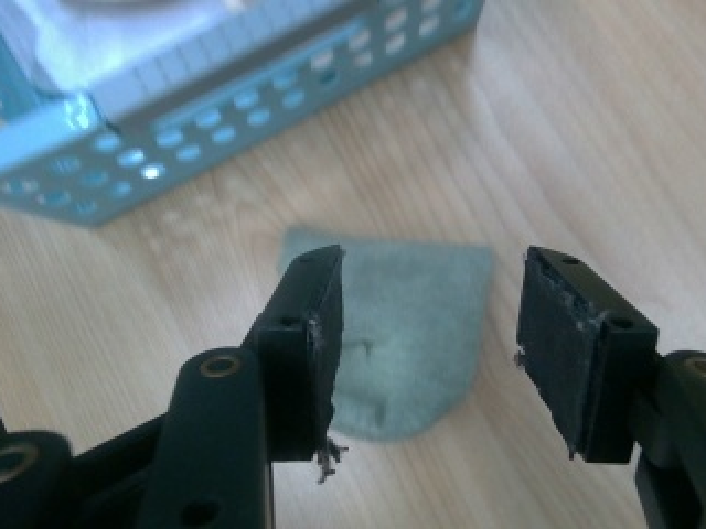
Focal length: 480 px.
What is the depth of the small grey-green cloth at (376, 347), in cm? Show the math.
Real size ≈ 7.6 cm
Opposite edges: (367, 438), (388, 241)
Apparent size = √((388 - 367)² + (438 - 241)²) = 198 px
Depth = focal length × real size / apparent size = 480 × 7.6 / 198 = 18.4 cm
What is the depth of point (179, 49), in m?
0.12
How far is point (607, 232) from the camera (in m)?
0.19
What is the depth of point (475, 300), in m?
0.19
